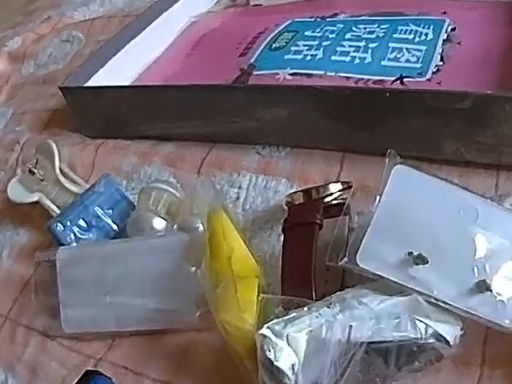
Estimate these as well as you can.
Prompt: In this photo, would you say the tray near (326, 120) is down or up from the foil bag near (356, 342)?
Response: Up.

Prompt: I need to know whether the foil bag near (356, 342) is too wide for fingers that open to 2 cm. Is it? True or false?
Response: True.

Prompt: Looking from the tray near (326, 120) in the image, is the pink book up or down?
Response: Up.

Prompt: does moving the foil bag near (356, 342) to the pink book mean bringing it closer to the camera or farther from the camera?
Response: Farther.

